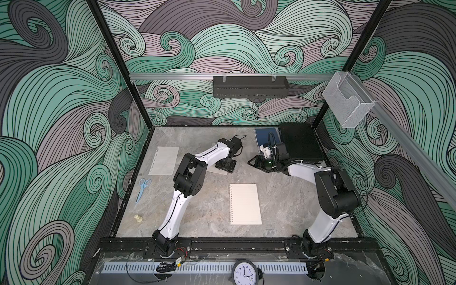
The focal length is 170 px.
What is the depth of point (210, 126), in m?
1.27
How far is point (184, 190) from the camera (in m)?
0.60
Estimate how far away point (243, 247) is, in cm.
76.2
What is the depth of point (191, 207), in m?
0.87
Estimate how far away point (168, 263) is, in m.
0.74
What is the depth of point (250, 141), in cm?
115.1
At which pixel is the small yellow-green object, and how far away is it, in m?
(139, 219), 0.806 m
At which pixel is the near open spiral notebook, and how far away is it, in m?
(244, 209), 0.851 m
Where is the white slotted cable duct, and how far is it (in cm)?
(107, 267), 71.0 cm
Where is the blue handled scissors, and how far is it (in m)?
(144, 183), 0.944 m
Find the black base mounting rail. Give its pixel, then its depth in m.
(124, 245), 0.762 m
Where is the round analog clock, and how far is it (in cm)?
(244, 272), 67.6 cm
